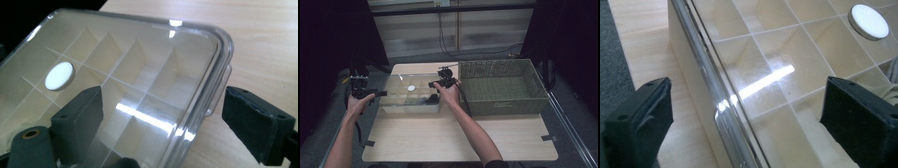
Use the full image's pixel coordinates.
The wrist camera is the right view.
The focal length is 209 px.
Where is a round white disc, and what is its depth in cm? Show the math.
Location: (867, 21)
Endpoints: (852, 7), (883, 37)
Apparent size = √((883 − 852)² + (37 − 7)²) = 43 px
True size ≈ 3.4 cm
Distance = focal length × true size / apparent size = 209 × 3.4 / 43 = 16.5 cm
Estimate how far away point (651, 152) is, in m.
0.074
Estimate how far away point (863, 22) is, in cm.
16.5
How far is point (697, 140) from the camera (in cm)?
17.3
